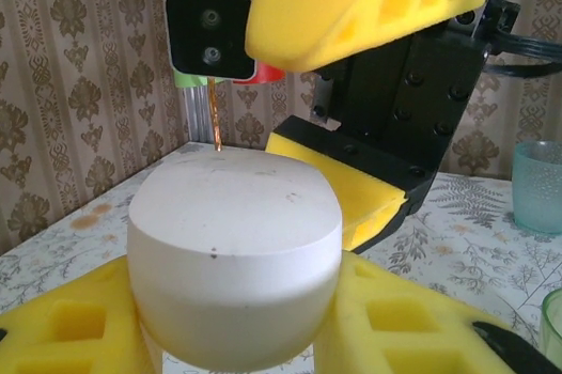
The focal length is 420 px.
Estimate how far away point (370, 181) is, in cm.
15.5
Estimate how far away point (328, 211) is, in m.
0.072
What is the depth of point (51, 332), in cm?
6.4
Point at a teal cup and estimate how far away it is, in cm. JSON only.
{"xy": [541, 162], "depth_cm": 46.3}
